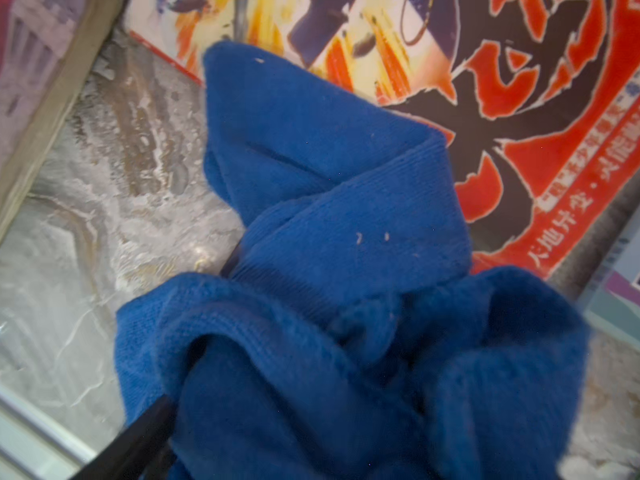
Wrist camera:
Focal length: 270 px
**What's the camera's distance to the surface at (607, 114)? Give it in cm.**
I'd estimate 10.6 cm.

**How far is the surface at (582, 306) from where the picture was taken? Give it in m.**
0.125 m, roughly.

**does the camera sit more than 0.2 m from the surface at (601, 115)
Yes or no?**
No.

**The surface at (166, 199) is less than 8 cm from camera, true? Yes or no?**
No.

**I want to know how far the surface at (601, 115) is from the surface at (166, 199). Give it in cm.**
19.3 cm or so.

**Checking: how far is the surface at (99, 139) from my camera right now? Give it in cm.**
Roughly 13.9 cm.

